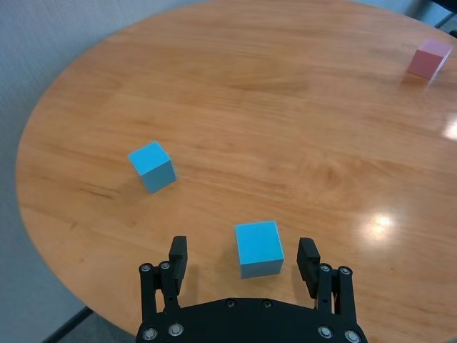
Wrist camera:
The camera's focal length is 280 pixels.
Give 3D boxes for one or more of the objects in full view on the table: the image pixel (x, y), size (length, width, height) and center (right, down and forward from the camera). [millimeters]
1. blue cube: [260, 254], [31, 30, 32], [22, 60, 206] mm
2. blue cube: [155, 167], [30, 30, 31], [-69, -1, 262] mm

